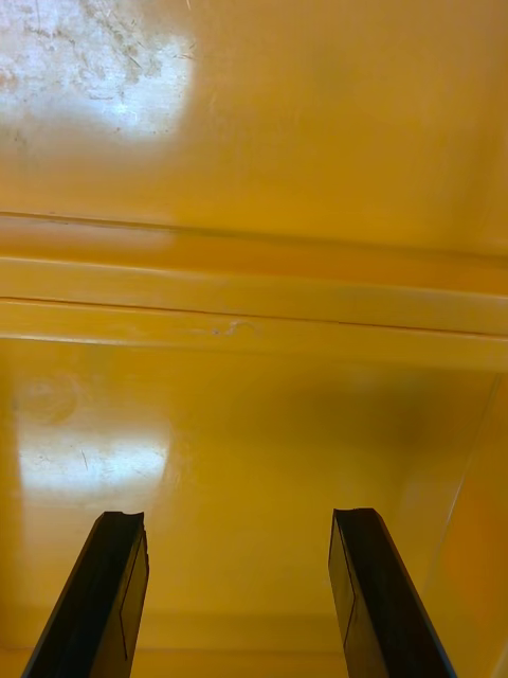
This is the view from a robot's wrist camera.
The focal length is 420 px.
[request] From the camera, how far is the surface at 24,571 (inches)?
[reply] 10.7
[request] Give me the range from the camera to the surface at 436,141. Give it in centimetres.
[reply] 18.8
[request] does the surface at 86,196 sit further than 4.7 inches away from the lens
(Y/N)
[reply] Y.
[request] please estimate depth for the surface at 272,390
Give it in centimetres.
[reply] 23.1
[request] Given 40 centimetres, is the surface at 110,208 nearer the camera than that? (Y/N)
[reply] Y.
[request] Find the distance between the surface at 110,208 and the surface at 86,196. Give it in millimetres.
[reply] 12
